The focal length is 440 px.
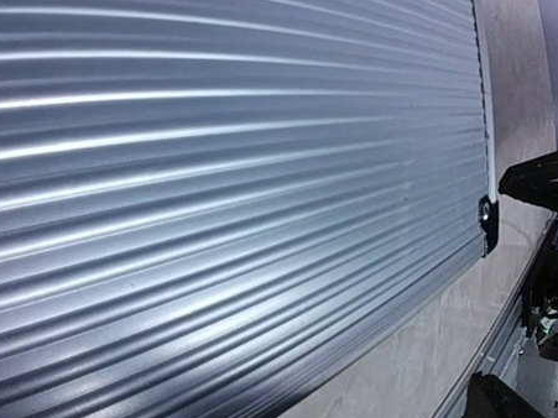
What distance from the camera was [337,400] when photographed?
0.18m

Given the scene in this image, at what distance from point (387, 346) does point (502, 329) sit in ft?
0.70

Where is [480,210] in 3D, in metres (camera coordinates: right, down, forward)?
(0.061, 0.001, 0.123)

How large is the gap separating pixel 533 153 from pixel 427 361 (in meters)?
0.29

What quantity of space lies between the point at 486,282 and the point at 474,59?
241 millimetres

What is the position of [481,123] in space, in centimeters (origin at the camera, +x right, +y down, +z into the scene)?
(6.2, -2.6, 12.2)

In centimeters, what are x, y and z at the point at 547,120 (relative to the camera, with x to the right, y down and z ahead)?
(34.0, -11.0, 47.5)

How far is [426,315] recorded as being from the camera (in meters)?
0.24

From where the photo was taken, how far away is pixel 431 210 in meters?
0.10

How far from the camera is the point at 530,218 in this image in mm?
413

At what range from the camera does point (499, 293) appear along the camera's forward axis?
341 mm

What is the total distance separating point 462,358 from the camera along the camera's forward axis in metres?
0.29

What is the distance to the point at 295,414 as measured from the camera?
0.530 ft

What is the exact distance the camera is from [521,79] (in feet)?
1.24

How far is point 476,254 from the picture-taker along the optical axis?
0.12 meters

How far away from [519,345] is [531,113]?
250mm
